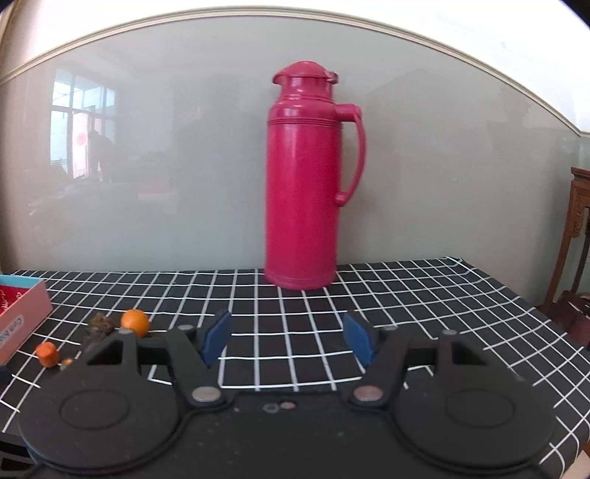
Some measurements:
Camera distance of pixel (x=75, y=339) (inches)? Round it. 11 in.
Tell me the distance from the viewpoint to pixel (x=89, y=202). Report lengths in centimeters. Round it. 48 cm.
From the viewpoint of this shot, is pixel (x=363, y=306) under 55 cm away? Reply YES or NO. YES.
